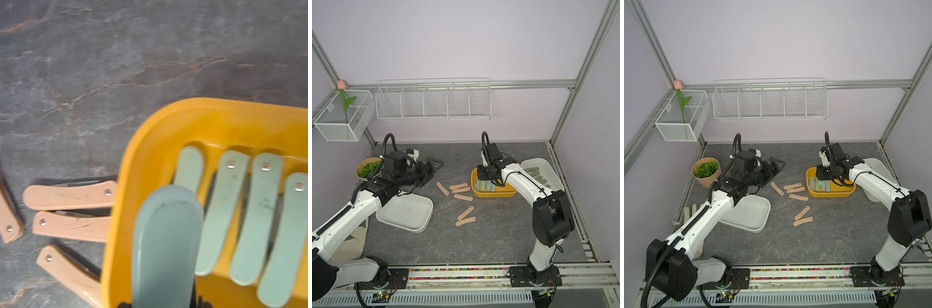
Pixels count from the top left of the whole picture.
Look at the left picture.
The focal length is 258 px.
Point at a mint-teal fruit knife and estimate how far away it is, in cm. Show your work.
Location: (165, 259)
Edge pixels: (132, 294), (191, 300)
Span in the image = sqrt((191 - 132)**2 + (300 - 294)**2) = 59 px
Actual span ~ 2.1 cm
Depth = focal length * actual span / span in the image = 258 * 2.1 / 59 = 9.2 cm
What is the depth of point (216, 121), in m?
0.175
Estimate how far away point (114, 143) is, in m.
0.237
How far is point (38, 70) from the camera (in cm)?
25.9
